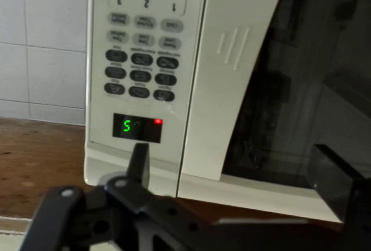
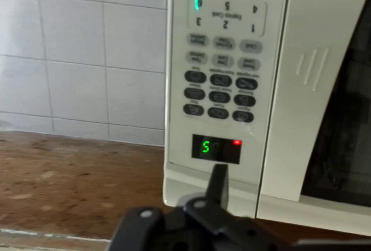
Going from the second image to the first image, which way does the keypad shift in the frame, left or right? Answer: Left
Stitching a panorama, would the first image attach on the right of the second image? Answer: Yes
